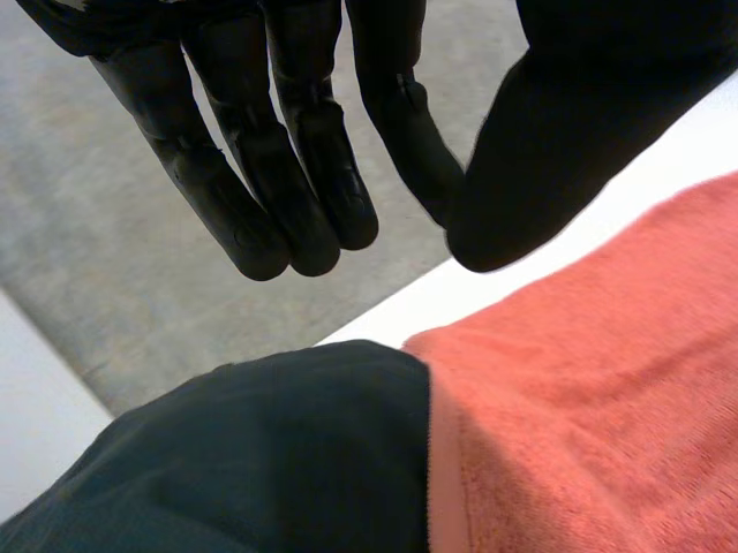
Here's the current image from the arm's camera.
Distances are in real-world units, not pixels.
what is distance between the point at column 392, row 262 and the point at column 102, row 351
~40.0 cm
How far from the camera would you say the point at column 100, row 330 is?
~55.5 cm
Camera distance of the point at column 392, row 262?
~66.8 cm
